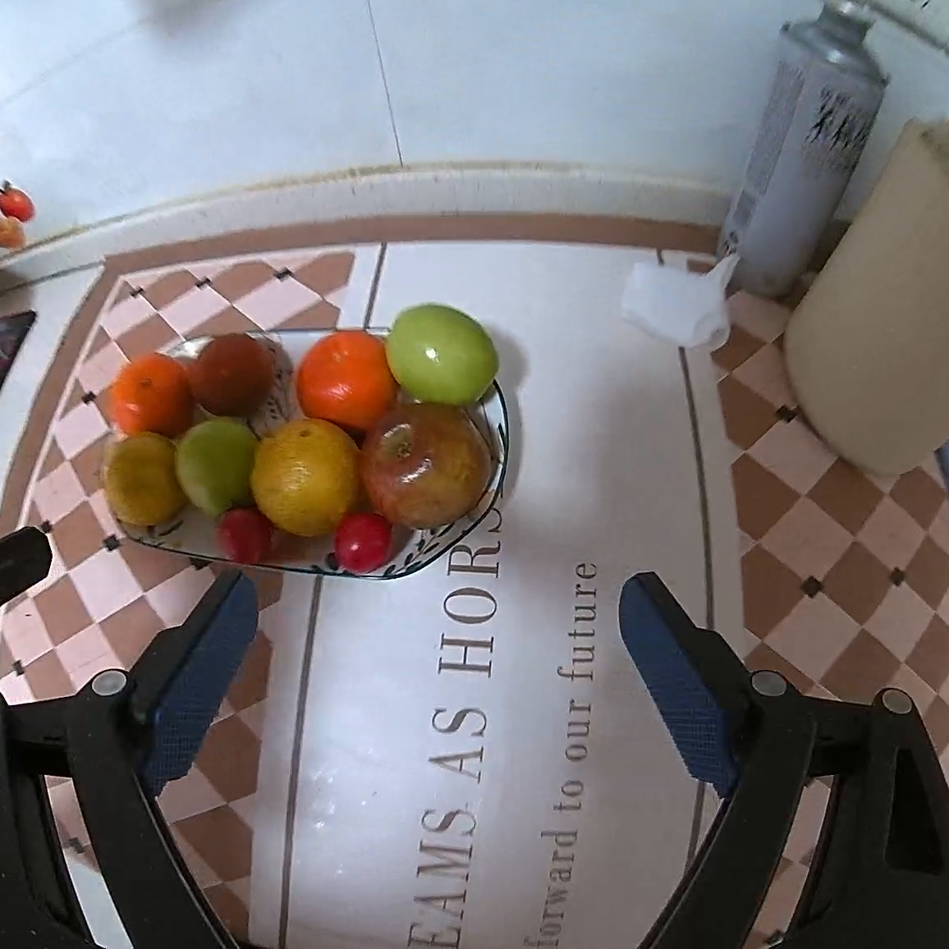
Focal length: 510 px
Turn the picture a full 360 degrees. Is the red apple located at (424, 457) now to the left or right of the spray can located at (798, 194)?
left
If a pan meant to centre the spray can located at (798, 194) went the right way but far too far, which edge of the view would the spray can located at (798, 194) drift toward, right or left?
left
